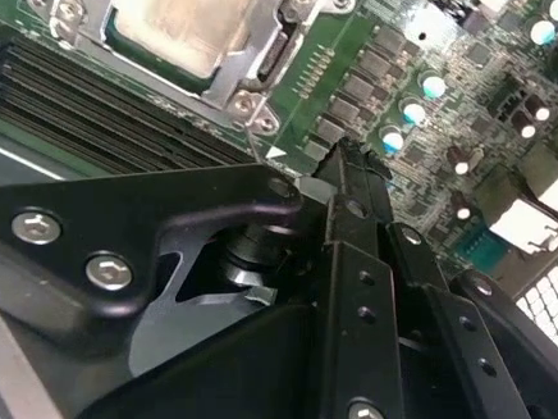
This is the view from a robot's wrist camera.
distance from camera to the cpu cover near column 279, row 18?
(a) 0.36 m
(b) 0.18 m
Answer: b
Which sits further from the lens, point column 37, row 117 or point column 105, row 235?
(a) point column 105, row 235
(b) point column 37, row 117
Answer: b
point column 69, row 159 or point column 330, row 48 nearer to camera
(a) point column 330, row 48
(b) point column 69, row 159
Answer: a
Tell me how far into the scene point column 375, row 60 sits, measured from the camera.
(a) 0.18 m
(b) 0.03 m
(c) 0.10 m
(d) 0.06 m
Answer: a
